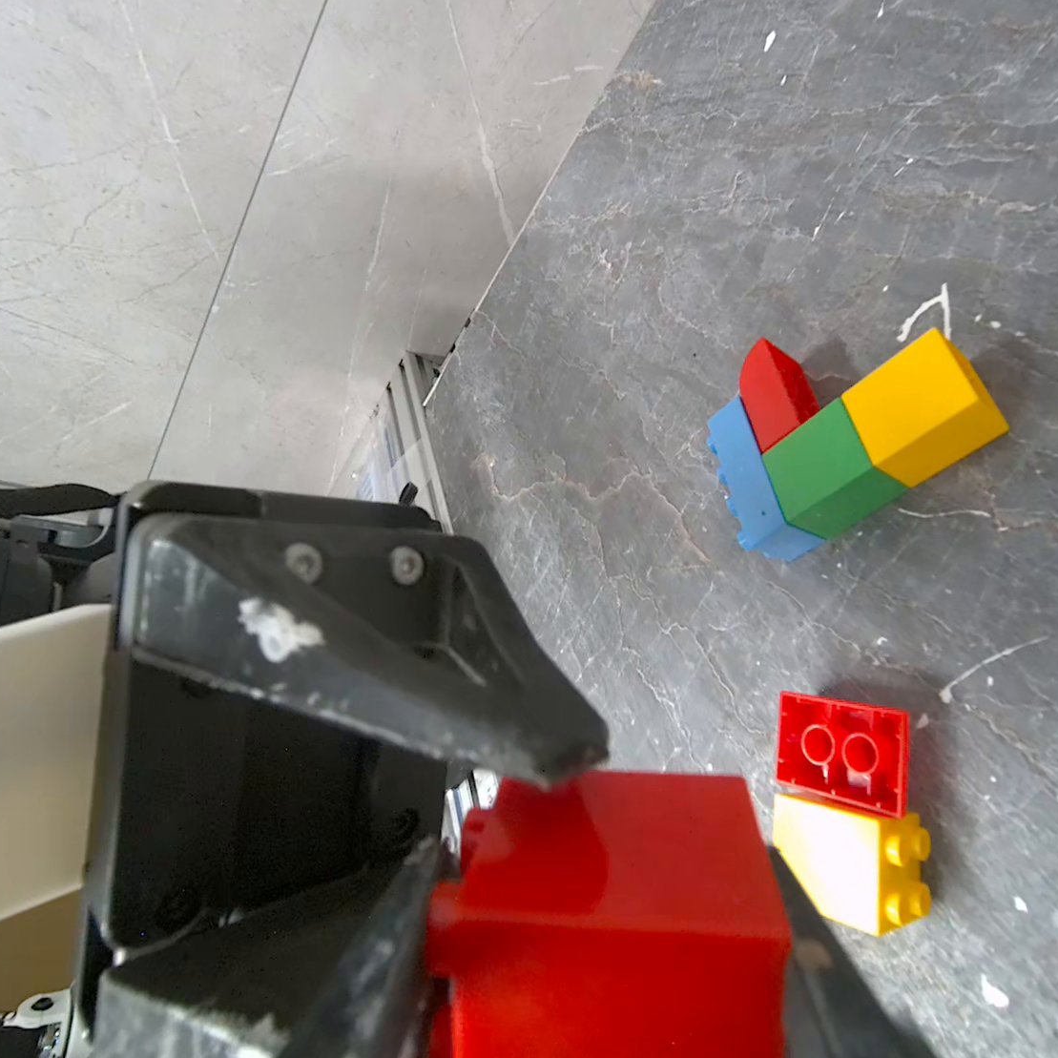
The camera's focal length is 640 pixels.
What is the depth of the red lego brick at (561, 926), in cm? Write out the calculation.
Real size: about 4.4 cm
Opposite edges: (427, 926), (790, 926)
Size in the image = 790 - 427 = 363 px
Depth = focal length * real size / size in the image = 640 * 4.4 / 363 = 7.8 cm
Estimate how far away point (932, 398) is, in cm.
21.7
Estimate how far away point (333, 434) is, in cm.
70.8
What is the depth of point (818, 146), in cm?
31.9
